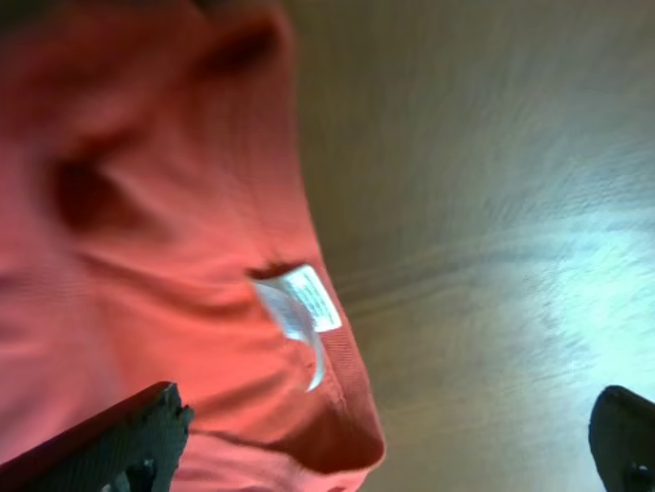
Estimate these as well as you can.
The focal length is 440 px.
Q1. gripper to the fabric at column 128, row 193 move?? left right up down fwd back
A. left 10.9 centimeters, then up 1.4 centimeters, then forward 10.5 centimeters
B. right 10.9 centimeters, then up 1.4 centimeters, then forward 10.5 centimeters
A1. A.

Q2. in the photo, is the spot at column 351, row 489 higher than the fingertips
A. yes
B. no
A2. B.

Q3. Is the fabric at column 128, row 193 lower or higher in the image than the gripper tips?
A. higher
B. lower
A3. A.

